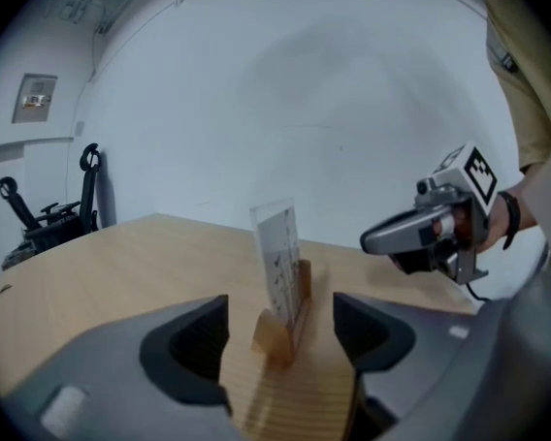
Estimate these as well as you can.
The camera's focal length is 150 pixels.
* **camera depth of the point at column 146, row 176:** 49.9 centimetres.
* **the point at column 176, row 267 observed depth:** 22.4 centimetres.
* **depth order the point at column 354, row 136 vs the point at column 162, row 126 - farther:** The point at column 162, row 126.
